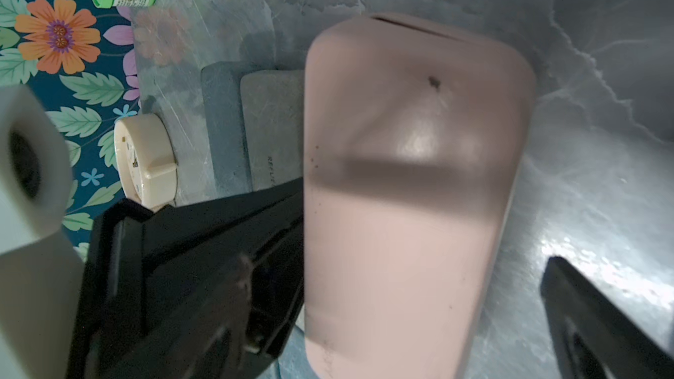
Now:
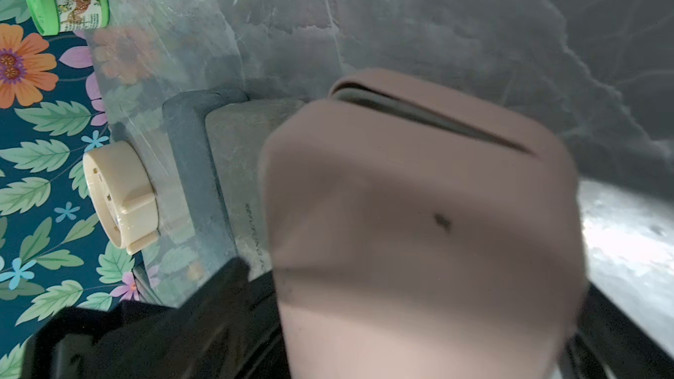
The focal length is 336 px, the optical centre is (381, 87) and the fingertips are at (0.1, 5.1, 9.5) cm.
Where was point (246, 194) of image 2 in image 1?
[270, 147]
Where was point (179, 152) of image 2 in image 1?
[212, 112]
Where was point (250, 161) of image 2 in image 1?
[277, 116]
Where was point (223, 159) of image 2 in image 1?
[253, 116]
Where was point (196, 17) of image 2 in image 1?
out of view
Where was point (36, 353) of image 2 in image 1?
[102, 228]
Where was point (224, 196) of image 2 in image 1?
[249, 151]
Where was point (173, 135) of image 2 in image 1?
[208, 97]
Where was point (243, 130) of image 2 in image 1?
[275, 88]
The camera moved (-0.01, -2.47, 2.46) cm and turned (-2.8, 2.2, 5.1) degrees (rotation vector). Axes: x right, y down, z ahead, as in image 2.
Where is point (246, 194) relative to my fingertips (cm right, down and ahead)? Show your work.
Match in image 1: (270, 147)
Lens distortion: small
Without the rotation = (270, 147) rotated by (2.8, -2.2, -5.1) degrees = (262, 141)
Shift in y = 141 − 194 = -53 px
Pixels from centre = 141 − 87 = 54 px
Depth = (focal length × move down − pixels from centre × move ahead) / shift = (336 × (-2.47) − 54 × 2.46) / (-53) = (-829.92 − 132.84) / (-53) = -962.76 / (-53) = 18.2 cm
Right of the camera ≈ -7.3 cm
Down from the camera ≈ 5.4 cm
From the fingertips = (right, down, depth) − fingertips = (-7.3, 5.4, 18.2) − (0.1, 5.1, 9.5) = (-7.4, 0.3, 8.7) cm
Is that point where the fingertips would close? no
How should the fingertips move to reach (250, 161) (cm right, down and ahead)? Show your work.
Match in image 1: (277, 116)
Lens distortion: small
Without the rotation = (277, 116) rotated by (2.8, -2.2, -5.1) degrees = (265, 110)
Shift in y = 110 − 161 = -51 px
Pixels from centre = 110 − 87 = 23 px
Depth = (focal length × move down − pixels from centre × move ahead) / shift = (336 × (-2.47) − 23 × 2.46) / (-51) = (-829.92 − 56.58) / (-51) = -886.5 / (-51) = 17.4 cm
Right of the camera ≈ -6.8 cm
Down from the camera ≈ 3.6 cm
From the fingertips = (right, down, depth) − fingertips = (-6.8, 3.6, 17.4) − (0.1, 5.1, 9.5) = (-6.9, -1.5, 7.9) cm
Is that point where the fingertips would close? no
